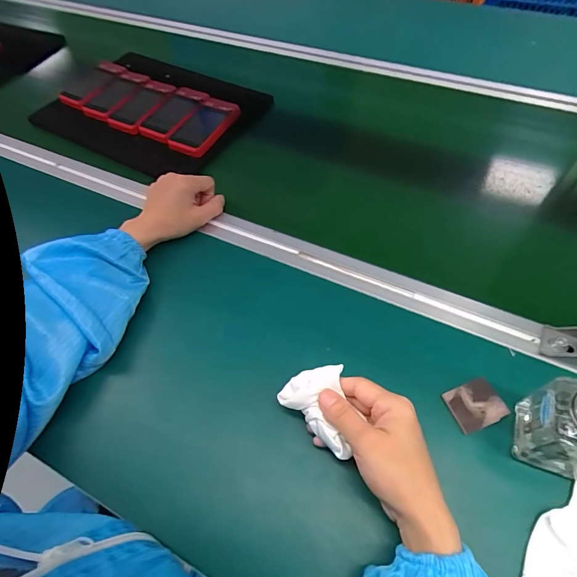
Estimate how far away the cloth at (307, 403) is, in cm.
31.7
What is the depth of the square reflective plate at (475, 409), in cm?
34.7
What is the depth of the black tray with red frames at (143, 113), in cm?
63.3
